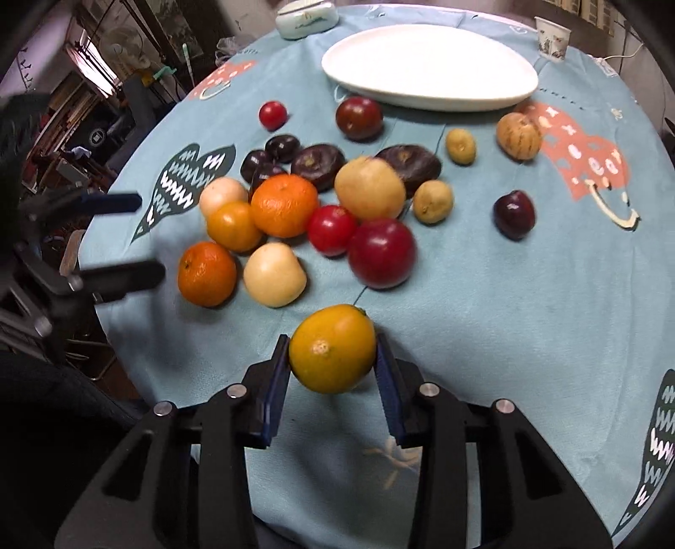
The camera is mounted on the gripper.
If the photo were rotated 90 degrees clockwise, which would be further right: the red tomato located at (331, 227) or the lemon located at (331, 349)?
The red tomato
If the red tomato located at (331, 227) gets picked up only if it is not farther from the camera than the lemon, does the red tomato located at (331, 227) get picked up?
No
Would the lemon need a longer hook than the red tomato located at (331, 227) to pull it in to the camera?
No
